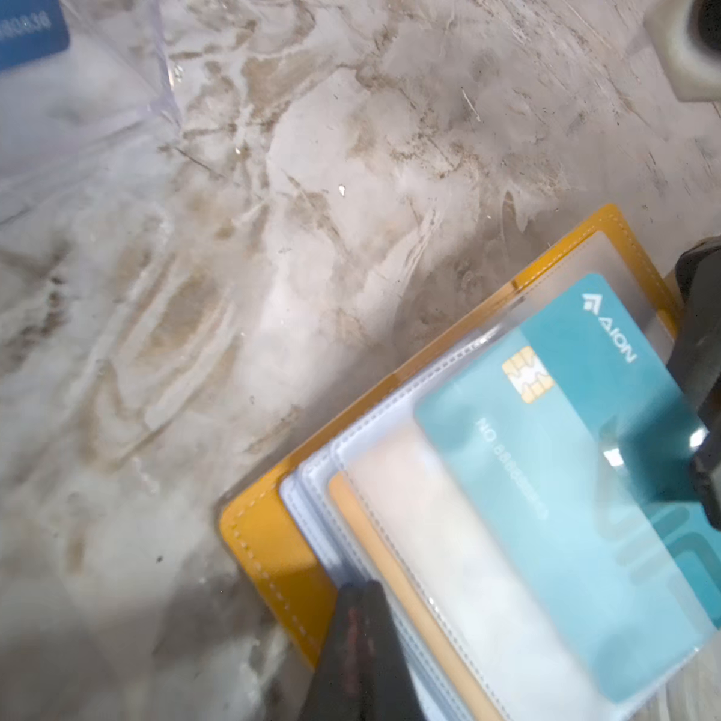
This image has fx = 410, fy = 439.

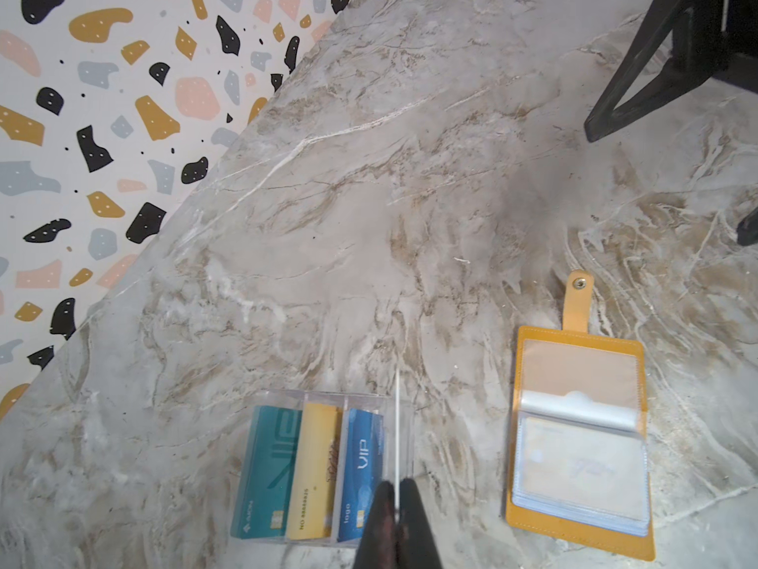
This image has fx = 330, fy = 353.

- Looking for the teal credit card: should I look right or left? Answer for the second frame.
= left
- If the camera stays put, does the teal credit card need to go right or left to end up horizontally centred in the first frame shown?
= left
